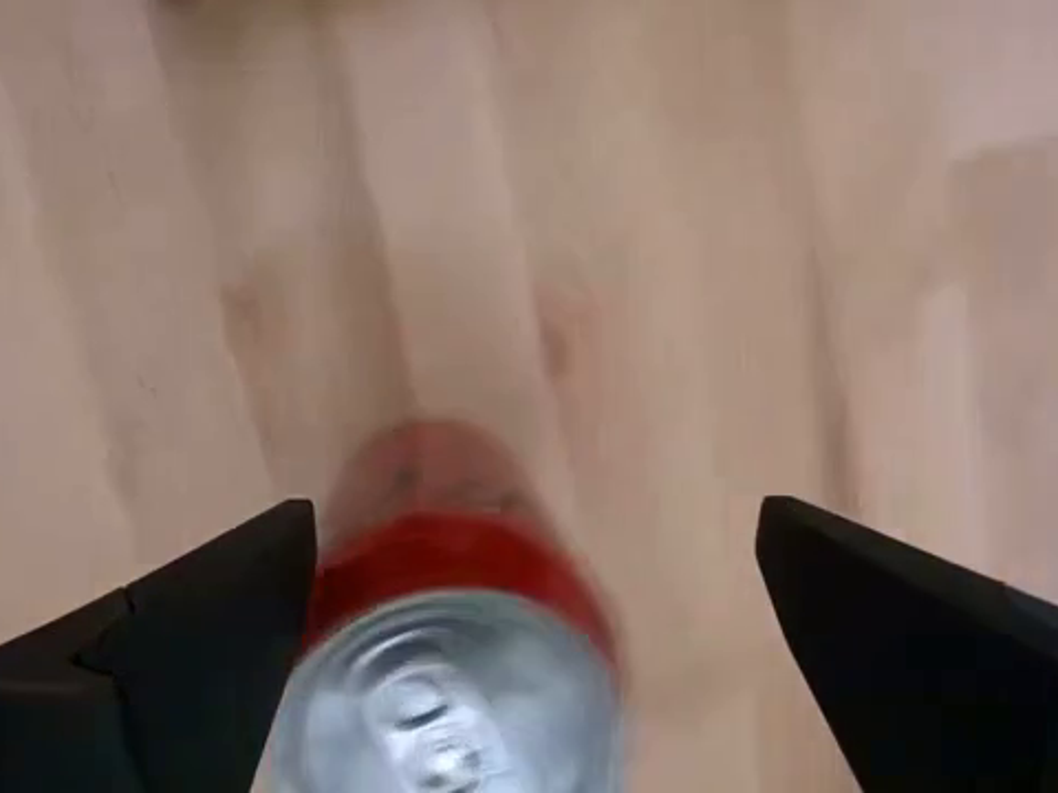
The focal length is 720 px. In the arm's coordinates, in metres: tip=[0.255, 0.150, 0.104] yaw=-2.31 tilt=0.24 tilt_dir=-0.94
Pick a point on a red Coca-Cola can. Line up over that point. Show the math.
Red Coca-Cola can: at (441, 642)
Where the gripper would land: (493, 414)
Error right in the image: about -0.016 m
Error up in the image: about -0.018 m
Image right, in the arm's axes = (cos(yaw), sin(yaw)) = (cos(-2.31), sin(-2.31)) = (-0.674, -0.739)
Image up, in the arm's axes = (-sin(yaw), cos(yaw)) = (0.739, -0.674)
Move = error right * image right + error up * image up = -0.016 * (-0.674, -0.739) + (-0.018) * (0.739, -0.674) = (-0.003, 0.024) m
New position = tip + move = (0.255, 0.150) + (-0.003, 0.024) = (0.252, 0.174) m
Length of the move = sqrt((-0.003)^2 + 0.024^2) = 0.024 m
Lined up before the move (within 0.02 m)? 0.024 >= 0.02, so no
